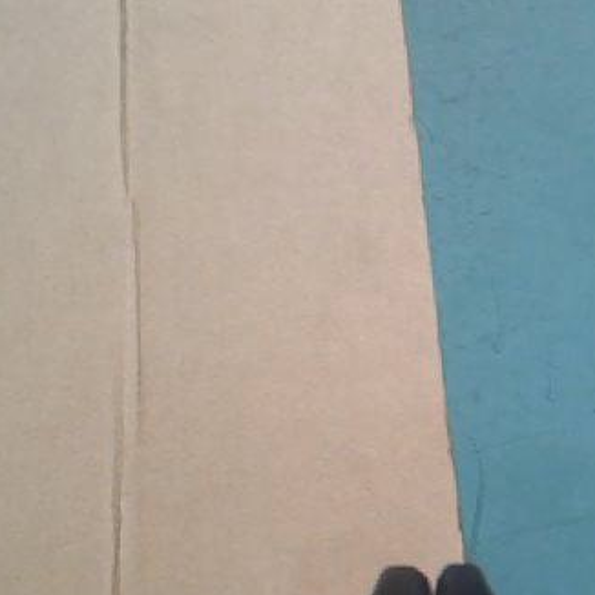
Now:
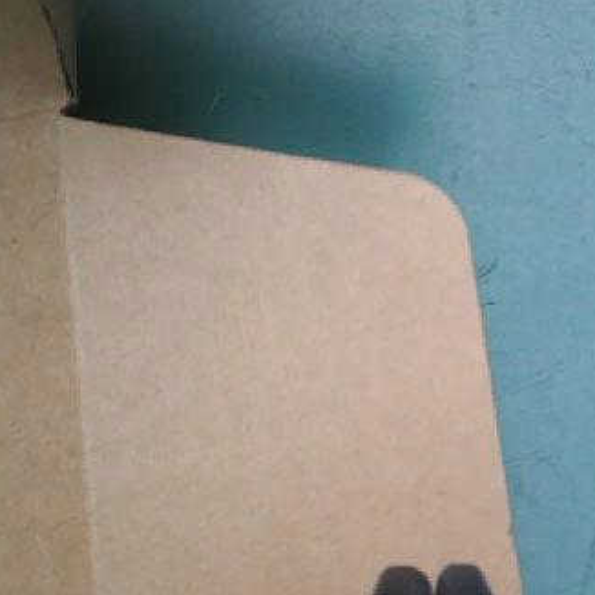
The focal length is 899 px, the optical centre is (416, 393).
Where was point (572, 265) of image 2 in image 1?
[432, 304]
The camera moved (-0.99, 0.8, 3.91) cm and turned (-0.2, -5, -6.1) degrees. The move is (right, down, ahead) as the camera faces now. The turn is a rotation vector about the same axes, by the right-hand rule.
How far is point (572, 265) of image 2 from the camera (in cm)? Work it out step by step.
In image 1: (432, 304)
Lens distortion: small
With the camera's turn undone = (432, 304) rotated by (0.2, 5, 6.1) degrees = (520, 307)
Disparity in x = 520 - 572 = -52 px
Pixels from centre = 520 - 416 = 104 px
Depth = (focal length * move right - pixels from centre * move ahead) / disparity = (899 * (-0.99) - 104 * 3.91) / (-52) = (-890.01 - 406.64) / (-52) = -1296.65 / (-52) = 24.9 cm
